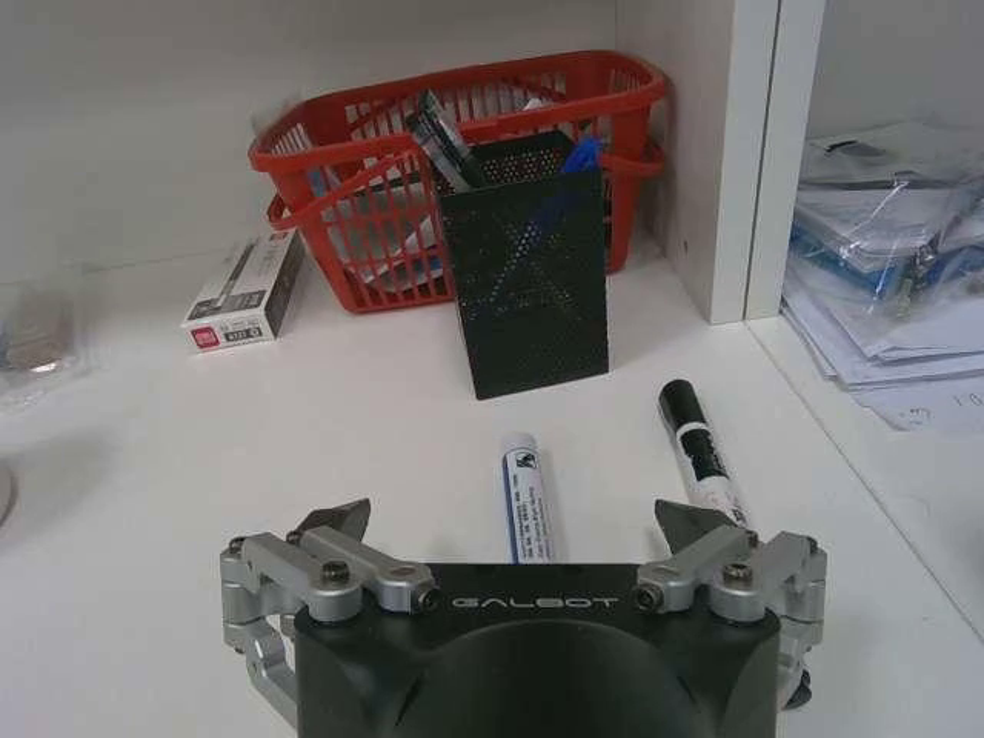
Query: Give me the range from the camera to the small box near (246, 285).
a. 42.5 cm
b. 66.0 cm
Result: a
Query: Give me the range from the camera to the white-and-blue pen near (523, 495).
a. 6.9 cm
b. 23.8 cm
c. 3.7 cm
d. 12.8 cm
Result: b
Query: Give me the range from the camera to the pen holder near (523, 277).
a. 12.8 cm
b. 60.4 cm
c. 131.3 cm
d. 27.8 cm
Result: d
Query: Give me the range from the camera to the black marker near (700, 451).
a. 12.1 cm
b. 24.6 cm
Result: b
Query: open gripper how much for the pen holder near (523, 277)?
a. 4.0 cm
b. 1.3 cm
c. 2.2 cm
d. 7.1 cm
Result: d
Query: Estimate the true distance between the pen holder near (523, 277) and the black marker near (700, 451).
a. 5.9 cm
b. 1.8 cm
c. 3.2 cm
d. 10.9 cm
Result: d
